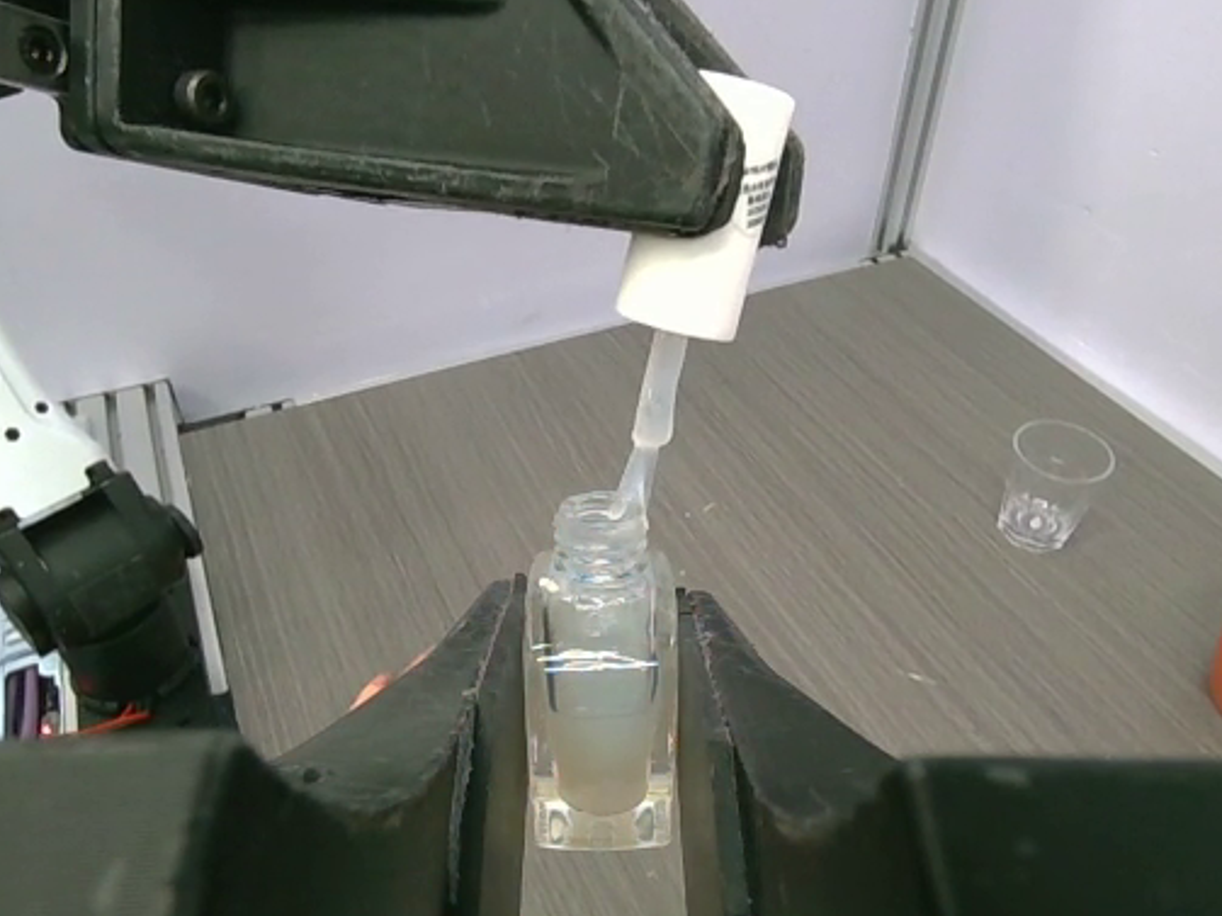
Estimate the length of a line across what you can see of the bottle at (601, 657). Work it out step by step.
Actual size ≈ 5.1 cm
Edge pixels: (601, 492), (601, 849)
Apparent size = 849 - 492 = 357 px
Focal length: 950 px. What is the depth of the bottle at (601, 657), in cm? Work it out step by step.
Depth = focal length * actual size / apparent size = 950 * 5.1 / 357 = 13.6 cm
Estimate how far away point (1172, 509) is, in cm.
68.2
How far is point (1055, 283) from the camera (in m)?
0.85
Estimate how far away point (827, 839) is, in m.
0.04
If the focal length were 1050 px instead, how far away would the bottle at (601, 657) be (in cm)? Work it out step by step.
Depth = focal length * actual size / apparent size = 1050 * 5.1 / 357 = 15.0 cm
